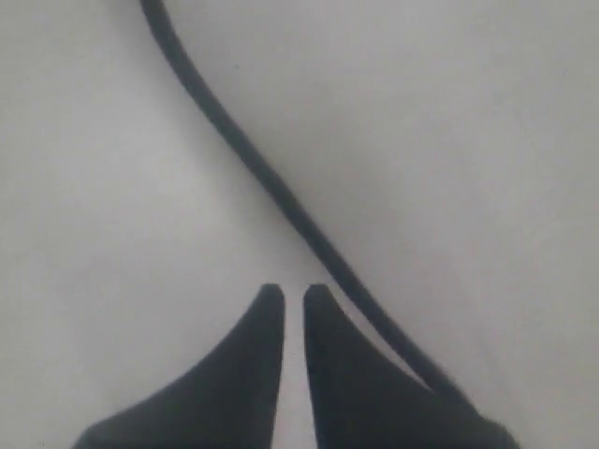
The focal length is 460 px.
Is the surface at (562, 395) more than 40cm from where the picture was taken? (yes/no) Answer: No.
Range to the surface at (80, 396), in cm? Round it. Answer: 18cm.
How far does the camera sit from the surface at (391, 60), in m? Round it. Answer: 0.18m.
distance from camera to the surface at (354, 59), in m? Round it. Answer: 0.18m.
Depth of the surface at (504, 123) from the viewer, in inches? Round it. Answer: 7in.
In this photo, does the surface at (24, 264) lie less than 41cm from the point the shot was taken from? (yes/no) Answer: Yes.
